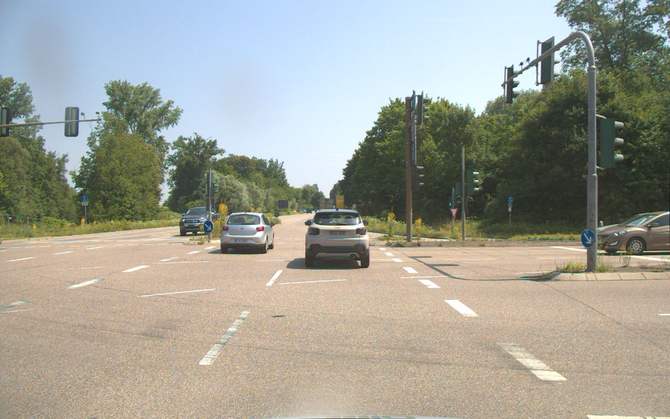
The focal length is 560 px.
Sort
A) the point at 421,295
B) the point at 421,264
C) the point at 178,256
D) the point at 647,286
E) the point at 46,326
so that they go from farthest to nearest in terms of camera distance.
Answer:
the point at 178,256
the point at 421,264
the point at 647,286
the point at 421,295
the point at 46,326

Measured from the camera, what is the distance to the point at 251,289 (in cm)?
1093

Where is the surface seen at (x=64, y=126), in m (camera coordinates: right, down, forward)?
(-12.77, -3.53, 26.10)

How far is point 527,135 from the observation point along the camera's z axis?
43653mm

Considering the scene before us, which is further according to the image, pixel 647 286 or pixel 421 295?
pixel 647 286

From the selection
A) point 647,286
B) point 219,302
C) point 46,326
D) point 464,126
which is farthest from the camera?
point 464,126

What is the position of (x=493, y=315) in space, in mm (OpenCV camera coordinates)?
(2196, 1497, 8107)

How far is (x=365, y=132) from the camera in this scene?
239ft

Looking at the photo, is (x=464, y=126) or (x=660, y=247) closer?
(x=660, y=247)

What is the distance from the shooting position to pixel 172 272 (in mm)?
13637

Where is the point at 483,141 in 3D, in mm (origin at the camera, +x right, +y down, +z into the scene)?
(12590, -5456, 49667)

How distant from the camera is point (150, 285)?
1143cm

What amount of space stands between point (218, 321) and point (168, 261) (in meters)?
9.90

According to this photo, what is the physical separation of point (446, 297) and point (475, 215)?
41.8 meters

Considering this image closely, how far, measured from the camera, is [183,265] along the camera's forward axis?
51.4 feet

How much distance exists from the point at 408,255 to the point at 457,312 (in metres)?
11.6

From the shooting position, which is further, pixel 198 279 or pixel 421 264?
pixel 421 264

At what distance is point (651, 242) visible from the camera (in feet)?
63.5

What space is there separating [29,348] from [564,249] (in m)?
20.8

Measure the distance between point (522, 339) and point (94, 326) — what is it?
17.9 ft

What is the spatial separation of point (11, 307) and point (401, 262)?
35.1ft

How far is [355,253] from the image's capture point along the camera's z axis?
14.5 m

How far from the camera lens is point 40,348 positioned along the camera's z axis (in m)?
6.19
